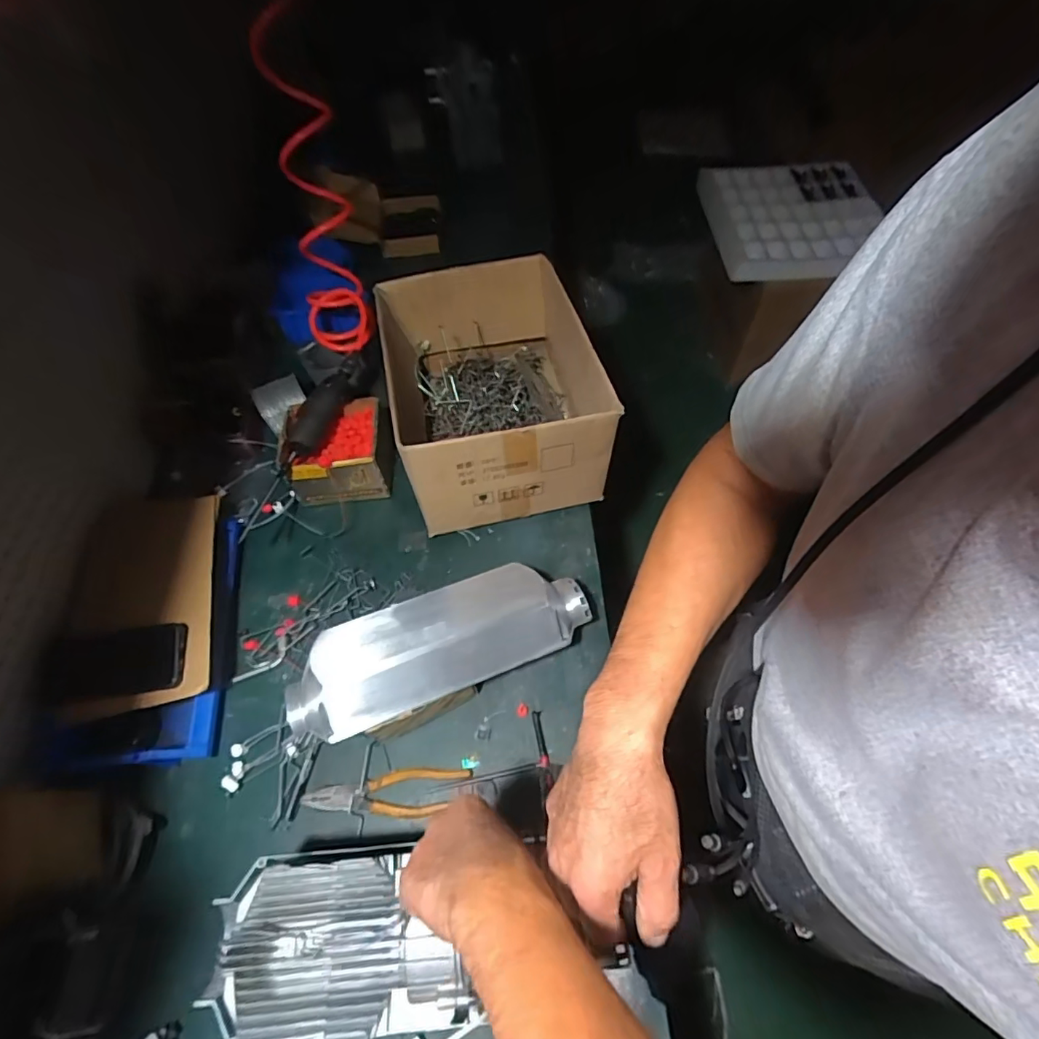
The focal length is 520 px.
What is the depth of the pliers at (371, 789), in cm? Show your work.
Edge pixels: (301, 802), (473, 776)
True size across the view ≈ 21.1 cm
Size in pixels = √((473 − 301)² + (802 − 776)²) = 174 px
Distance = focal length × true size ÷ size in pixels = 520 × 21.1 ÷ 174 = 63.1 cm
